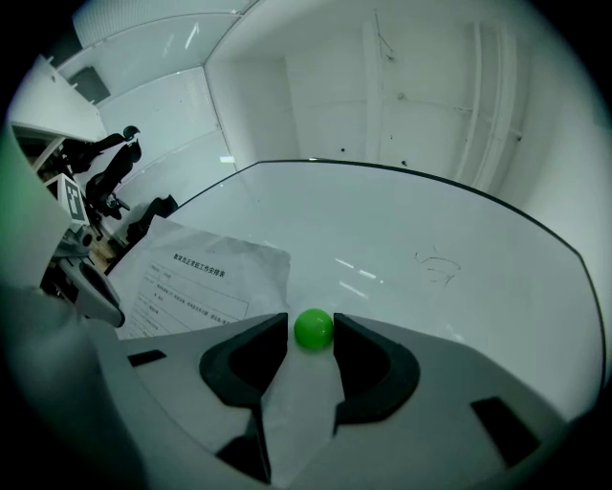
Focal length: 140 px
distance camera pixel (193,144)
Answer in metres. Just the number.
1.730
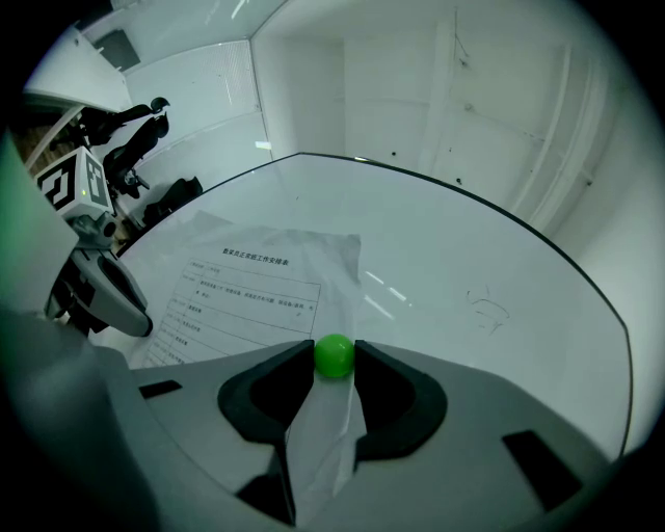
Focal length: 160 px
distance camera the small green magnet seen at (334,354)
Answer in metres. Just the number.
0.097
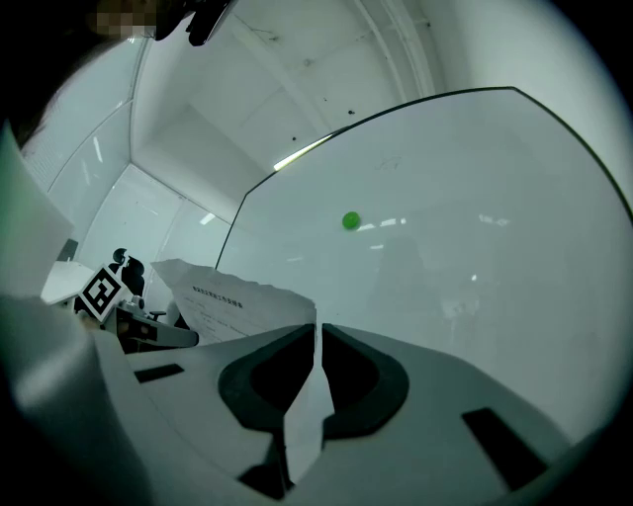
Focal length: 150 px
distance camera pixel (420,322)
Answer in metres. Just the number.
0.129
